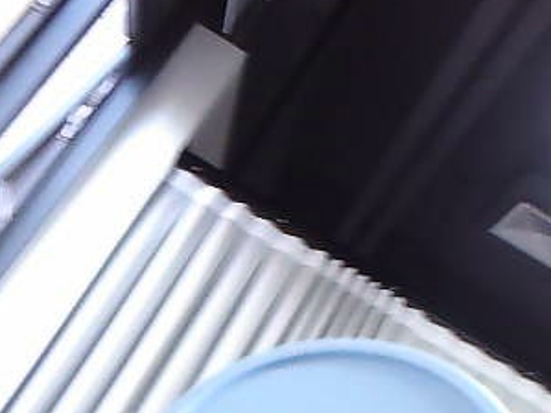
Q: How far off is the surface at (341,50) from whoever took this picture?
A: 127 inches.
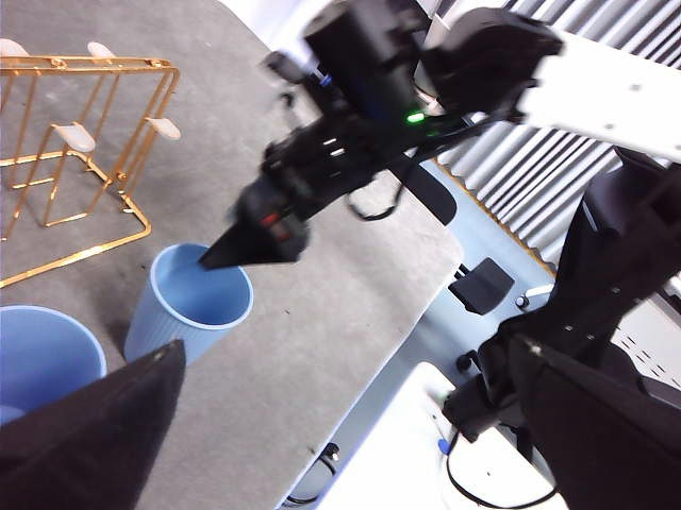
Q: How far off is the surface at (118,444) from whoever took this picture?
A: 4 inches.
